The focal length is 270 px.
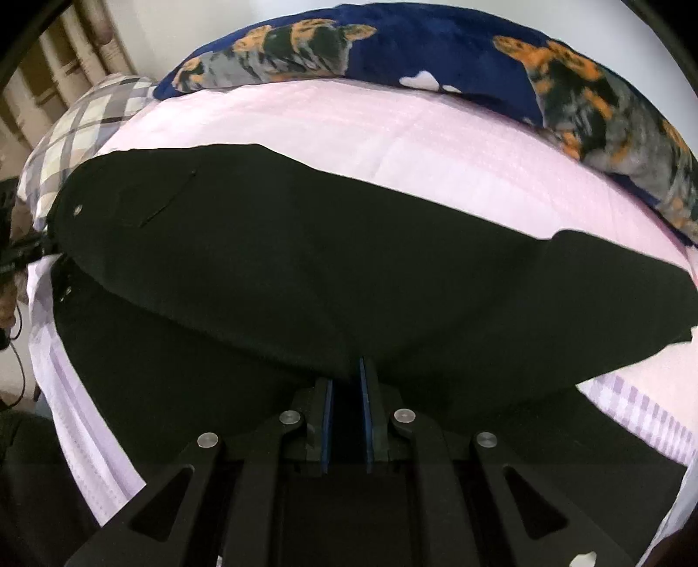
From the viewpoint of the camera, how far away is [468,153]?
20.4 cm

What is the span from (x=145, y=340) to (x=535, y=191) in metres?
0.33

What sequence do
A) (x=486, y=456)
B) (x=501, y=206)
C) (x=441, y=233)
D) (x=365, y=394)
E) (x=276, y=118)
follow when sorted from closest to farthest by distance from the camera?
(x=486, y=456), (x=365, y=394), (x=441, y=233), (x=501, y=206), (x=276, y=118)

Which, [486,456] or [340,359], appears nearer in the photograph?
[486,456]

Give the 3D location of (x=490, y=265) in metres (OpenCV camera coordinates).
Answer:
(0.078, -0.017, 0.133)

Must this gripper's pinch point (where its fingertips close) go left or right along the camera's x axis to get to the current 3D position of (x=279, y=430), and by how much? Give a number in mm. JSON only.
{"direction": "left", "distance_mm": 22}

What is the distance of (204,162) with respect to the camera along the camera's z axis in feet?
0.65

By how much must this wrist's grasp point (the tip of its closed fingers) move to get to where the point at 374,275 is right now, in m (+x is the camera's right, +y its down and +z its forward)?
(0.013, -0.047, 0.008)

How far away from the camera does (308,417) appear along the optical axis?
0.266 ft

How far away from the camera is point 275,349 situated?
124 millimetres

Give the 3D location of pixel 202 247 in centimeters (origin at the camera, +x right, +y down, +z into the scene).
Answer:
(-9.3, -3.2, 15.3)

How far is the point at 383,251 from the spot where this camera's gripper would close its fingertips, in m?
0.07

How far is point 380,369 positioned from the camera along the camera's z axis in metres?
0.12

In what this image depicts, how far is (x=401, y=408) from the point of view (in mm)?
86

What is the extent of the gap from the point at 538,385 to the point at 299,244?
15.1cm

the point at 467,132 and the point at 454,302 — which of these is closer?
the point at 454,302

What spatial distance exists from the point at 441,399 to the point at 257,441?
84 mm

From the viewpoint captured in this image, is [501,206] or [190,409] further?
[501,206]

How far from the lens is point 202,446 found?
0.201 feet

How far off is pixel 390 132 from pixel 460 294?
18.3 centimetres

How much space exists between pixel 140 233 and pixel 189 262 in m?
0.08

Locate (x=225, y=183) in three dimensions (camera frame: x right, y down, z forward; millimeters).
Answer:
(-93, -87, 178)

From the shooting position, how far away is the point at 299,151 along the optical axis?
221 mm

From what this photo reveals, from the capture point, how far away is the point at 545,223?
6.71 inches

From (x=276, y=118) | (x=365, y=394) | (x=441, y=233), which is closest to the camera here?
(x=365, y=394)

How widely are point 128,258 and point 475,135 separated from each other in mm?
336

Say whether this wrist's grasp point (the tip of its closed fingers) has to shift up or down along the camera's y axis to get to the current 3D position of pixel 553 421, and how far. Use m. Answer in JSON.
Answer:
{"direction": "down", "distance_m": 0.030}
